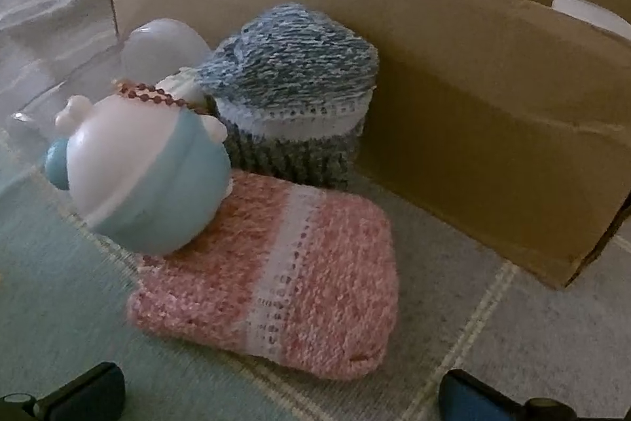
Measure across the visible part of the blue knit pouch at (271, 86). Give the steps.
Real size ≈ 5.8 cm
Opposite edges: (199, 67), (366, 112)
Size in the image = √((366 - 199)² + (112 - 67)²) = 173 px
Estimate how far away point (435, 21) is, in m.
0.14
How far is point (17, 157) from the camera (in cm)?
22.1
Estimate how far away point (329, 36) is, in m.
0.14
